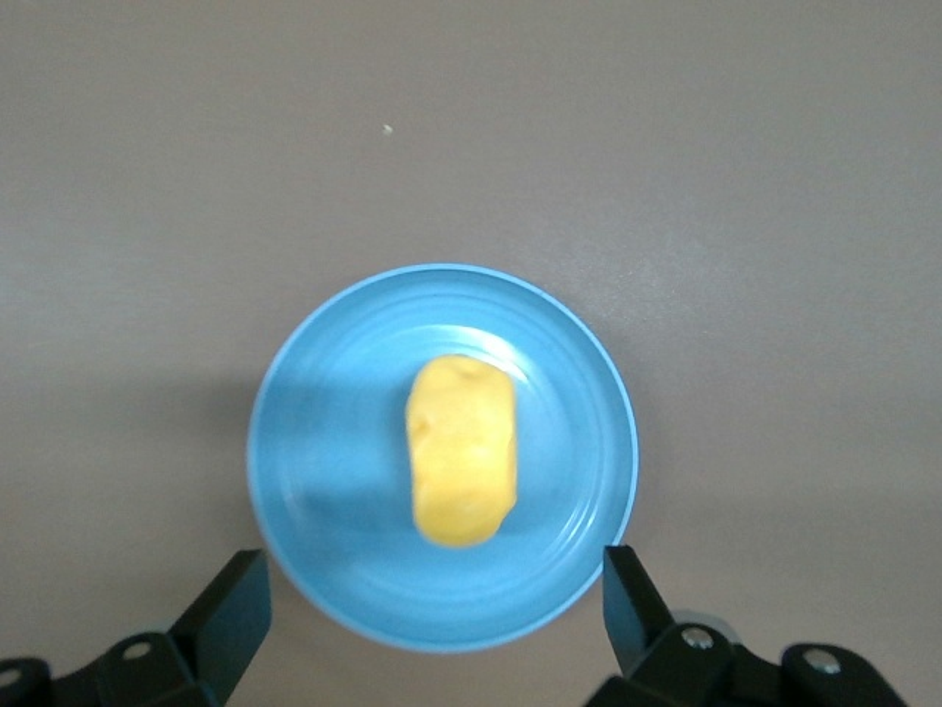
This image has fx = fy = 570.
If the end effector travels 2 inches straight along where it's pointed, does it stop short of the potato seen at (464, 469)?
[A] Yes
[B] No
[A] Yes
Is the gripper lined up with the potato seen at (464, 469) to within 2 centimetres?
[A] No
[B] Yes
[B] Yes
